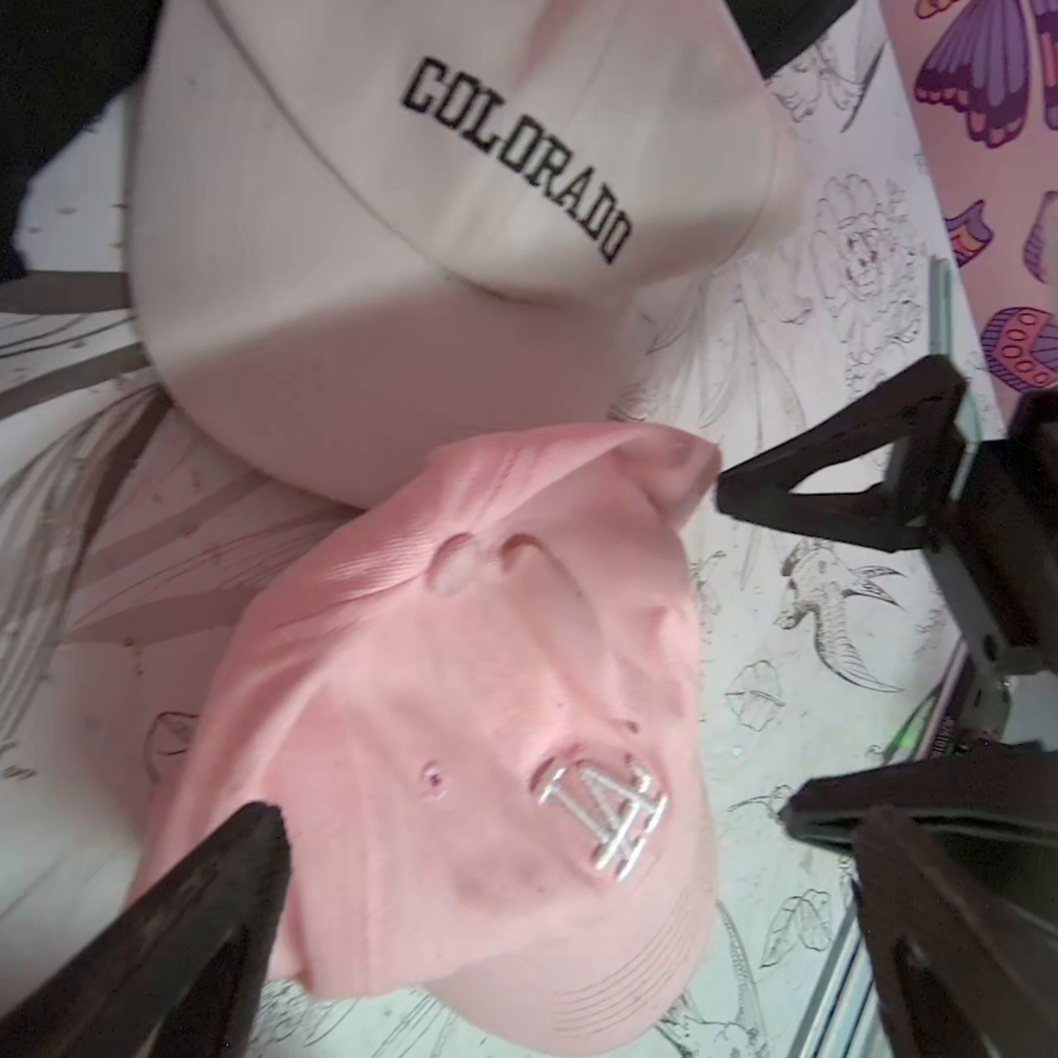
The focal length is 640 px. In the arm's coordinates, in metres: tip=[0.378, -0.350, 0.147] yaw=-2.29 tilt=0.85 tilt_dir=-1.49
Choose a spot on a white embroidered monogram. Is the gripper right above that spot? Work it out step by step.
White embroidered monogram: at (621, 819)
Going straight down, the gripper lands at: (371, 726)
Error right in the picture ~ 0.079 m
Error up in the picture ~ -0.039 m
Picture right, in the arm's axes = (cos(yaw), sin(yaw)) = (cos(-2.29), sin(-2.29)) = (-0.659, -0.752)
Picture up, in the arm's axes = (-sin(yaw), cos(yaw)) = (0.752, -0.659)
Move = error right * picture right + error up * picture up = 0.079 * (-0.659, -0.752) + (-0.039) * (0.752, -0.659) = (-0.081, -0.034) m
Target = tip + move = (0.378, -0.350) + (-0.081, -0.034) = (0.297, -0.384) m
Length of the move = sqrt((-0.081)**2 + (-0.034)**2) = 0.088 m
Lined up (within 0.02 m)? 0.088 >= 0.02, so no
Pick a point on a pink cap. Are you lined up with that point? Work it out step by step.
Pink cap: at (456, 699)
Going straight down, the gripper lands at: (371, 726)
Error right in the picture ~ 0.027 m
Error up in the picture ~ 0.001 m
Picture right, in the arm's axes = (cos(yaw), sin(yaw)) = (cos(-2.29), sin(-2.29)) = (-0.659, -0.752)
Picture up, in the arm's axes = (-sin(yaw), cos(yaw)) = (0.752, -0.659)
Move = error right * picture right + error up * picture up = 0.027 * (-0.659, -0.752) + 0.001 * (0.752, -0.659) = (-0.017, -0.021) m
Target = tip + move = (0.378, -0.350) + (-0.017, -0.021) = (0.361, -0.371) m
Length of the move = sqrt((-0.017)**2 + (-0.021)**2) = 0.027 m
Lined up (within 0.02 m)? 0.027 >= 0.02, so no
